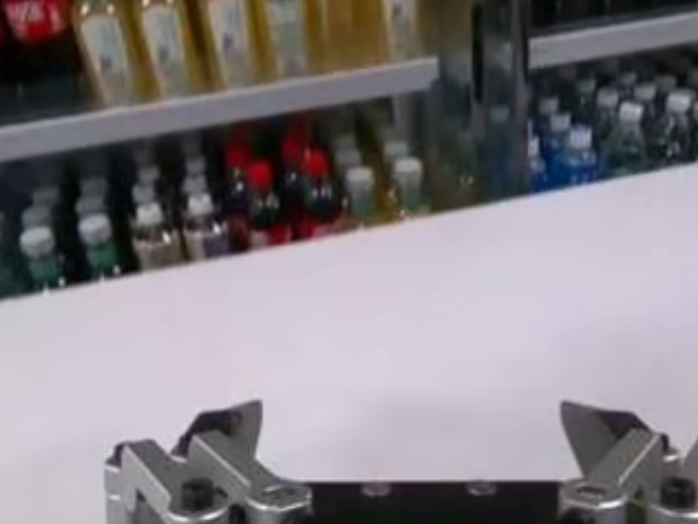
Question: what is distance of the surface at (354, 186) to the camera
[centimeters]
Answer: ~101.8 cm

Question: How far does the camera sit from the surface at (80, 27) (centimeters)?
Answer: ~85.2 cm

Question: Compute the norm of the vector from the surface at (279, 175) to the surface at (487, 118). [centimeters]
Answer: ~31.7 cm

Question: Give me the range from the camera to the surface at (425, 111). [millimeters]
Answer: ~1021 mm

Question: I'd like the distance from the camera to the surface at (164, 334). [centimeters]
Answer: ~37.9 cm

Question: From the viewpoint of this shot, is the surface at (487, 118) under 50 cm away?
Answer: No

